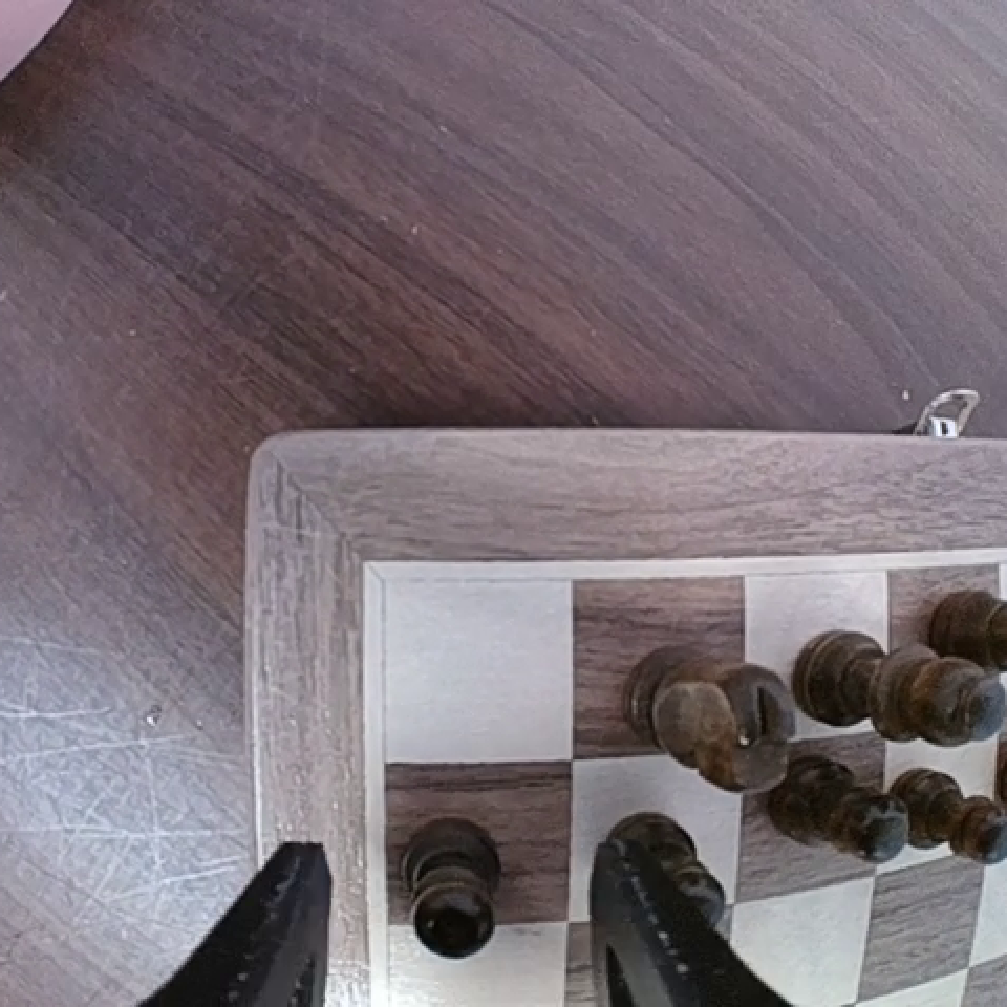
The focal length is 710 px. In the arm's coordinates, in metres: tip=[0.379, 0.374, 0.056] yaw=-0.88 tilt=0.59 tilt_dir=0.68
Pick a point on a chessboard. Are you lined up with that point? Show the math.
Chessboard: at (460, 592)
Going straight down, the gripper lands at: (460, 879)
Offset right in the picture ≈ 0.001 m
Offset up in the picture ≈ 0.043 m
Picture right, in the arm's axes = (cos(yaw), sin(yaw)) = (cos(-0.88), sin(-0.88)) = (0.637, -0.771)
Picture up, in the arm's axes = (-sin(yaw), cos(yaw)) = (0.771, 0.637)
Move = offset right × picture right + offset up × picture up = 0.001 × (0.637, -0.771) + 0.043 × (0.771, 0.637) = (0.034, 0.027) m
Target = tip + move = (0.379, 0.374) + (0.034, 0.027) = (0.413, 0.401) m
Length of the move = √(0.034² + 0.027²) = 0.043 m
Lined up (within 0.02 m)? 0.043 ≥ 0.02, so no
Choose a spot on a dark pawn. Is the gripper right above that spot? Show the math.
Dark pawn: at (980, 833)
Going straight down, the gripper lands at: (460, 879)
Offset right in the picture ≈ 0.085 m
Offset up in the picture ≈ -0.003 m
Picture right, in the arm's axes = (cos(yaw), sin(yaw)) = (cos(-0.88), sin(-0.88)) = (0.637, -0.771)
Picture up, in the arm's axes = (-sin(yaw), cos(yaw)) = (0.771, 0.637)
Move = offset right × picture right + offset up × picture up = 0.085 × (0.637, -0.771) + (-0.003) × (0.771, 0.637) = (0.052, -0.067) m
Target = tip + move = (0.379, 0.374) + (0.052, -0.067) = (0.431, 0.307) m
Length of the move = √(0.052² + (-0.067)²) = 0.085 m
Lined up (within 0.02 m)? 0.085 ≥ 0.02, so no
